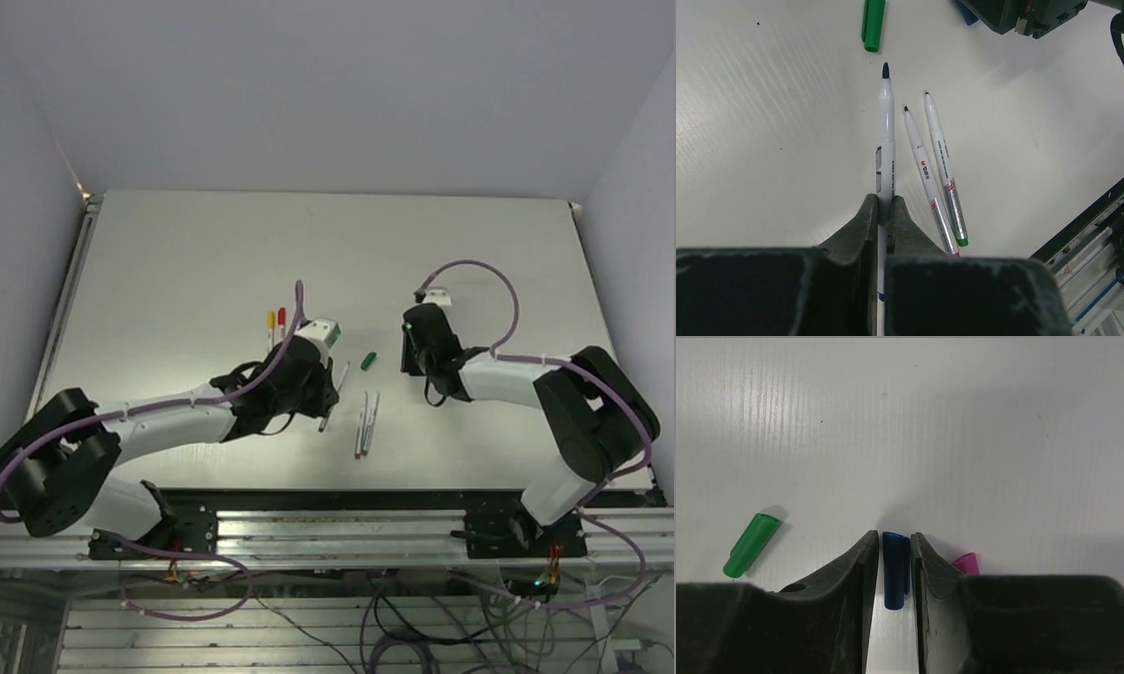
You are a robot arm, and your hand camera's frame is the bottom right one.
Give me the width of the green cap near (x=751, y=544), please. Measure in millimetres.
14 mm
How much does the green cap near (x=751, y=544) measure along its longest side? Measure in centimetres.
4.3 cm
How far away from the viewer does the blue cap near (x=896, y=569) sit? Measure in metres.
0.146 m
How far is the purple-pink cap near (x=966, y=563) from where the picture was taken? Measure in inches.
5.5 in
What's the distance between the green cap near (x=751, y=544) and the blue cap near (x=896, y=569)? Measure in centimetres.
8.2 cm
